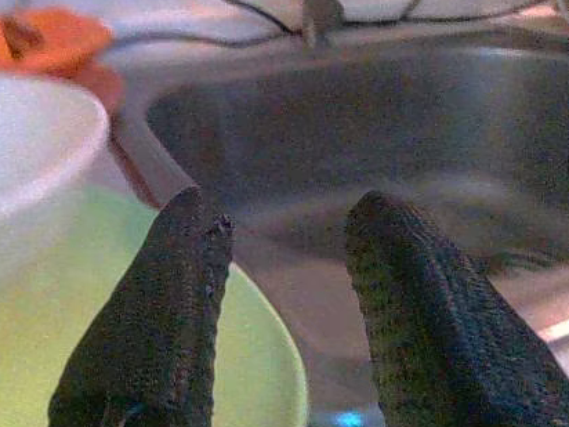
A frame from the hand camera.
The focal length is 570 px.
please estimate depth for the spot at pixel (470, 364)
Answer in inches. Its depth is about 2.5 in.
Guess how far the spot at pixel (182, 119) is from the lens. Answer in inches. About 18.9 in from the camera.
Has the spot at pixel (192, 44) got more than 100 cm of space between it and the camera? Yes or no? No
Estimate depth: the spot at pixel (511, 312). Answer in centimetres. That's 7.2 cm.
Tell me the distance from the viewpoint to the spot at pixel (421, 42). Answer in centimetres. Close to 62.5 cm.
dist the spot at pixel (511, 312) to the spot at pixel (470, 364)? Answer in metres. ~0.012 m
